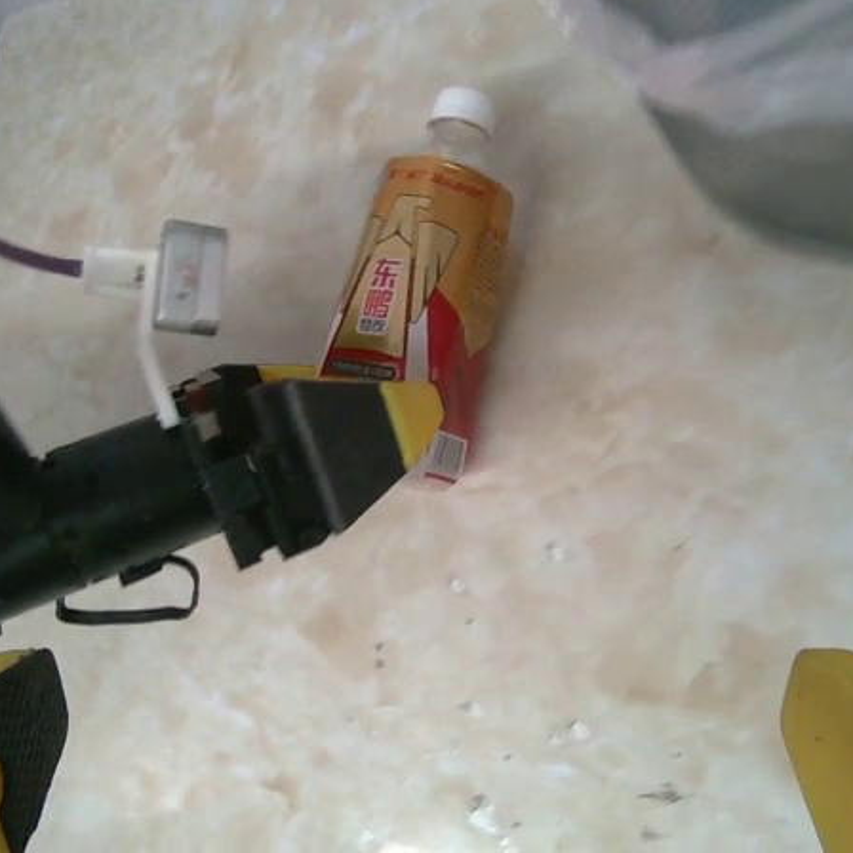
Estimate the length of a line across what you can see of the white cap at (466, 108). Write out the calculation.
Physical span ≈ 2.8 cm
Edges: (437, 102), (495, 115)
Span in the image = √((495 - 437)² + (115 - 102)²) = 59 px
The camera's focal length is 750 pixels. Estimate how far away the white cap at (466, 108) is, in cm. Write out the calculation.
Depth = focal length · physical span / span in the image = 750 · 2.8 / 59 = 35.6 cm
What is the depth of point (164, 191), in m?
0.553
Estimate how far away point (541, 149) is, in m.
0.391
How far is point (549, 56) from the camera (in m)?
0.404
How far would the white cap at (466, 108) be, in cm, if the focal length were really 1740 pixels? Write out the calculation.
Depth = focal length · physical span / span in the image = 1740 · 2.8 / 59 = 82.6 cm
